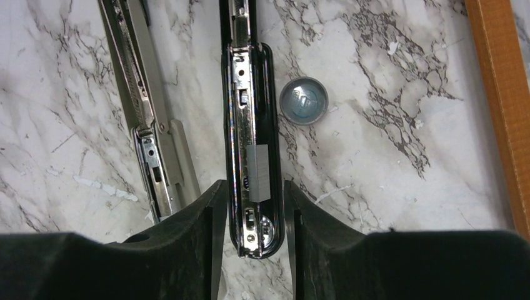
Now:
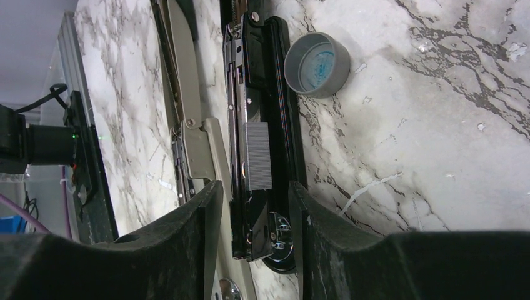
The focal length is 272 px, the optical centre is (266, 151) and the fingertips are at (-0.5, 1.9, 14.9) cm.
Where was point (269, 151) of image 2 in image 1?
[268, 169]
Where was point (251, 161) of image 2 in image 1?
[258, 178]
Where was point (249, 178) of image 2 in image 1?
[255, 191]
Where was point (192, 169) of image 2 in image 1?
[169, 175]
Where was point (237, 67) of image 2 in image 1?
[239, 89]
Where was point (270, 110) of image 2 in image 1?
[260, 129]
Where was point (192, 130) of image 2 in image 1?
[163, 134]
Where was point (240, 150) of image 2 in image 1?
[240, 166]
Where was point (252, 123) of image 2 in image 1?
[258, 145]
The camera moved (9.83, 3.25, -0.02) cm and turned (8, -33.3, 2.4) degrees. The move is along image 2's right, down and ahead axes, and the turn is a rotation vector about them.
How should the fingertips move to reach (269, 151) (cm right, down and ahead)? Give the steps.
Match in image 1: (268, 169)
Lens distortion: small
Without the rotation = (268, 169) rotated by (-8, 33.3, -2.4) degrees = (452, 213)
Shift in x = 452 - 269 = 183 px
Pixels from centre = 452 - 266 = 186 px
Depth = (focal length * move right - pixels from centre * move ahead) / shift = (272 * 9.83 - 186 * (-0.02)) / 183 = (2673.76 - (-3.72)) / 183 = 2677.48 / 183 = 14.6 cm
Right of the camera = (x - centre x) * depth / focal length = (269 - 266) * 14.6 / 272 = 0.2 cm
Down from the camera = (y - centre y) * depth / focal length = (151 - 151) * 14.6 / 272 = 0.0 cm
From the fingertips = (right, down, depth) - fingertips = (0.2, 0.0, 14.6) - (-0.5, 1.9, 14.9) = (0.7, -1.9, -0.3) cm
Is that point where the fingertips would close? maybe
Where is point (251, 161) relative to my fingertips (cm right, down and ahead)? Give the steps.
Match in image 1: (258, 178)
Lens distortion: small
Without the rotation = (258, 178) rotated by (-8, 33.3, -2.4) degrees = (438, 223)
Shift in x = 438 - 251 = 187 px
Pixels from centre = 438 - 266 = 172 px
Depth = (focal length * move right - pixels from centre * move ahead) / shift = (272 * 9.83 - 172 * (-0.02)) / 187 = (2673.76 - (-3.44)) / 187 = 2677.2 / 187 = 14.3 cm
Right of the camera = (x - centre x) * depth / focal length = (251 - 266) * 14.3 / 272 = -0.8 cm
Down from the camera = (y - centre y) * depth / focal length = (161 - 151) * 14.3 / 272 = 0.5 cm
From the fingertips = (right, down, depth) - fingertips = (-0.8, 0.5, 14.3) - (-0.5, 1.9, 14.9) = (-0.3, -1.4, -0.6) cm
Is that point where the fingertips would close? maybe
